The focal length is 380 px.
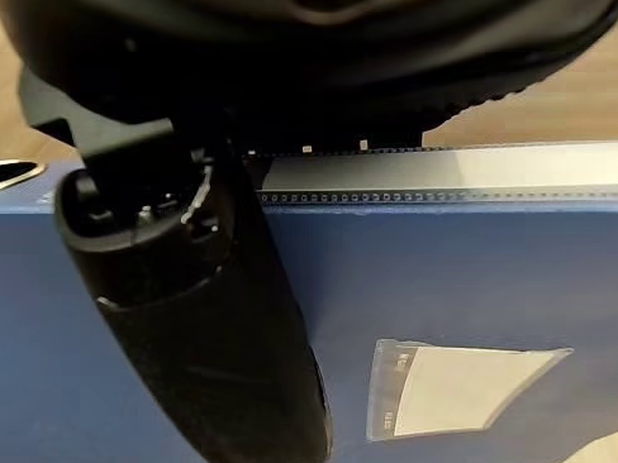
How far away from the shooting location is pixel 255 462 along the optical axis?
3.10 inches

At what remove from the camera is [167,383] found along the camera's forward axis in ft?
0.210

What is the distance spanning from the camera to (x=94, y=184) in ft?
0.191

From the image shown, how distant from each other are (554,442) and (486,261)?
11.8 cm

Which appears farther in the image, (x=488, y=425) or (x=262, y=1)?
(x=488, y=425)

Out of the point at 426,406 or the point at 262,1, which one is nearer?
the point at 262,1

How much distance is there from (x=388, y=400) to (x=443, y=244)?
6.5 centimetres

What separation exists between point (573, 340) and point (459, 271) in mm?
49

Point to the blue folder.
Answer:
(535, 272)

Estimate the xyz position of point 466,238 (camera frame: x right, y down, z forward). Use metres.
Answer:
(0.033, 0.002, 0.084)

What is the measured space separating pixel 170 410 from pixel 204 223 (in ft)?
0.130

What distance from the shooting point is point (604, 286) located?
0.317 feet

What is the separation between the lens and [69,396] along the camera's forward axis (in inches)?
4.41

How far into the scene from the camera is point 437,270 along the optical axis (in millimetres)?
88

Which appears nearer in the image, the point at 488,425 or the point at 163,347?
the point at 163,347

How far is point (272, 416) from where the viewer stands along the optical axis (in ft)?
0.235

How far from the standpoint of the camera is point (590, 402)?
0.136m

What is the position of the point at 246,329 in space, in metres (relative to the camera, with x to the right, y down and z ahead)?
(-0.010, 0.016, 0.061)
